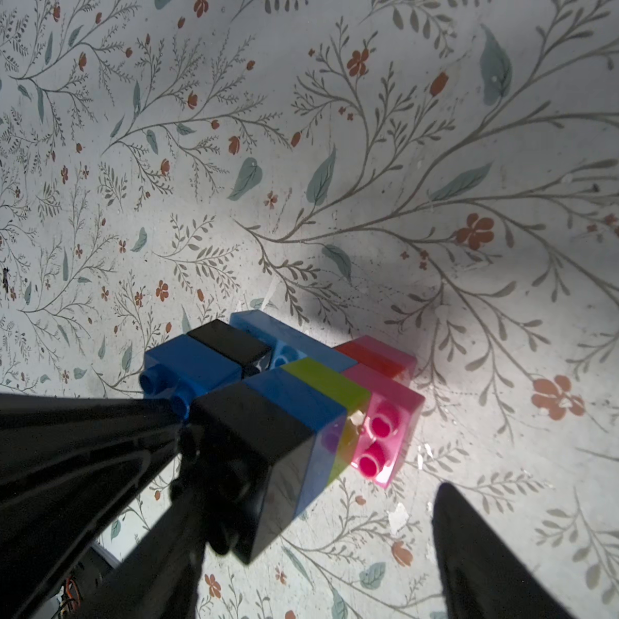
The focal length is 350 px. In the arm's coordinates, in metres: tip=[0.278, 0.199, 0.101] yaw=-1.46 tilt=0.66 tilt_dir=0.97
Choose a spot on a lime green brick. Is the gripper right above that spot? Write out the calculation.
Lime green brick: at (339, 388)
Spot straight below the gripper: (382, 443)
Error right in the picture ≈ -0.012 m
Error up in the picture ≈ 0.020 m
Picture right, in the arm's axes = (cos(yaw), sin(yaw)) = (cos(-1.46), sin(-1.46)) = (0.111, -0.994)
Picture up, in the arm's axes = (-sin(yaw), cos(yaw)) = (0.994, 0.111)
Move = error right * picture right + error up * picture up = -0.012 * (0.111, -0.994) + 0.020 * (0.994, 0.111) = (0.019, 0.014) m
New position = tip + move = (0.278, 0.199) + (0.019, 0.014) = (0.297, 0.213) m
Distance to move = sqrt(0.019^2 + 0.014^2) = 0.024 m
Lined up (within 0.02 m)? 0.024 >= 0.02, so no
